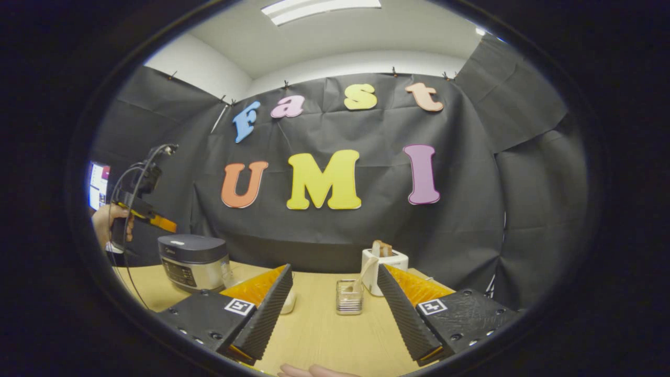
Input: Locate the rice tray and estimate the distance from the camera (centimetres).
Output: I don't see any rice tray in this image.
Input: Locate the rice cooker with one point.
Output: x=193, y=262
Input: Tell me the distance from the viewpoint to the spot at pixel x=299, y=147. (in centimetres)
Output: Roughly 84.0 centimetres
